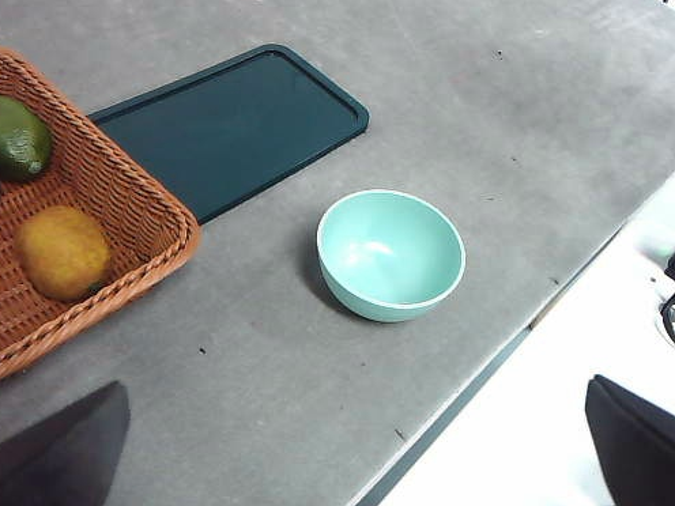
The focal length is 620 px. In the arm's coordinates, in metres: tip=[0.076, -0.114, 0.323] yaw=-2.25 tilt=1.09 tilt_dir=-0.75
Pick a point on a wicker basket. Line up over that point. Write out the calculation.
Wicker basket: pixel (147, 199)
Where the gripper would land: below the image
Gap right in the image: about -0.131 m
Gap up in the image: about 0.275 m
Image right, in the arm's axes = (cos(yaw), sin(yaw)) = (cos(-2.25), sin(-2.25)) = (-0.628, -0.778)
Image up, in the arm's axes = (-sin(yaw), cos(yaw)) = (0.778, -0.628)
Move = gap right * image right + gap up * image up = -0.131 * (-0.628, -0.778) + 0.275 * (0.778, -0.628) = (0.296, -0.071) m
Target = tip + move = (0.076, -0.114) + (0.296, -0.071) = (0.372, -0.185) m
Distance to move = sqrt(0.296^2 + (-0.071)^2) = 0.304 m
Lined up before the move (within 0.02 m)? 0.304 >= 0.02, so no
